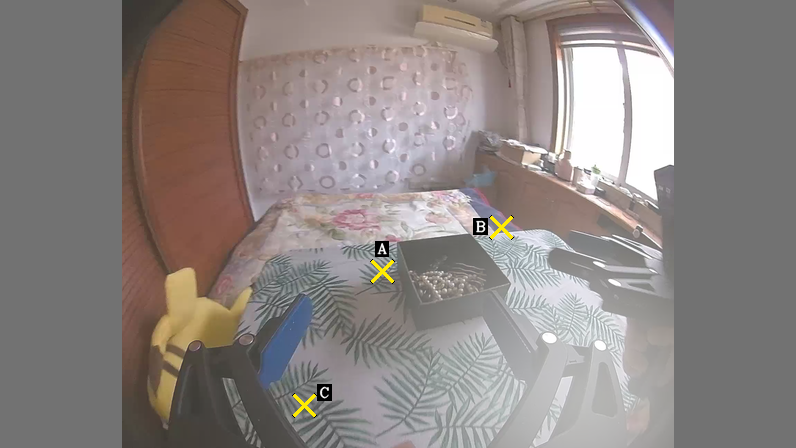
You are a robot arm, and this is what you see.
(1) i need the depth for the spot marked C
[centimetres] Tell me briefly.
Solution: Maybe 15.3 cm.
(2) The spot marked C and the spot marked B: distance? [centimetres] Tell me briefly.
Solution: Around 115.8 cm, point to point.
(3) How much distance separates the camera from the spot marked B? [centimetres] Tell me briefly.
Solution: The spot marked B sits about 107.2 cm away.
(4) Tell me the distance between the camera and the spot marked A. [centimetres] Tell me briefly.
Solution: 34.9 cm.
